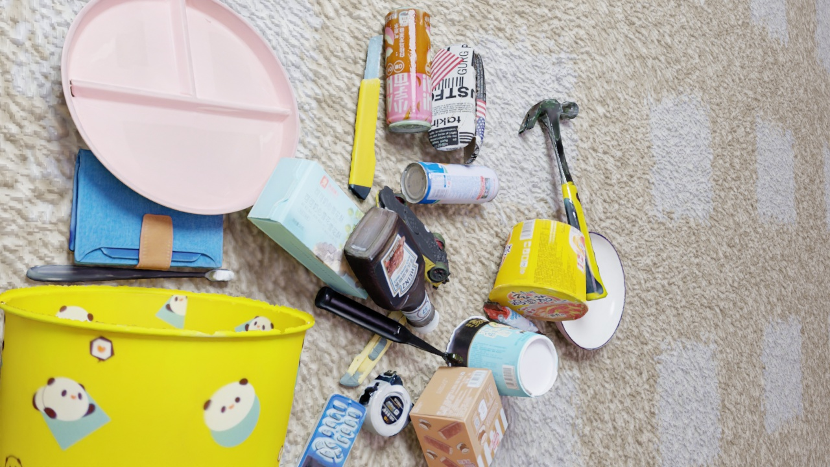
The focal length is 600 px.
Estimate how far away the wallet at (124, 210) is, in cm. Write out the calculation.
Edge pixels: (70, 219), (222, 218)
True span: about 14.3 cm
Span in pixels = sqrt((222 - 70)^2 + (219 - 218)^2) = 152 px
Distance from the camera = focal length * true span / span in pixels = 600 * 14.3 / 152 = 56.4 cm
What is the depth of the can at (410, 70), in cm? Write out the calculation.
Edge pixels: (407, 7), (408, 132)
True span: about 15.7 cm
Span in pixels = sqrt((408 - 407)^2 + (132 - 7)^2) = 125 px
Distance from the camera = focal length * true span / span in pixels = 600 * 15.7 / 125 = 75.4 cm
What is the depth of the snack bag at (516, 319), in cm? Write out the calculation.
Edge pixels: (485, 313), (543, 332)
True span: about 8.8 cm
Span in pixels = sqrt((543 - 485)^2 + (332 - 313)^2) = 61 px
Distance from the camera = focal length * true span / span in pixels = 600 * 8.8 / 61 = 86.6 cm
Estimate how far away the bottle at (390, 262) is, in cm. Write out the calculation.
Edge pixels: (366, 211), (432, 330)
True span: about 15.7 cm
Span in pixels = sqrt((432 - 366)^2 + (330 - 211)^2) = 136 px
Distance from the camera = focal length * true span / span in pixels = 600 * 15.7 / 136 = 69.3 cm
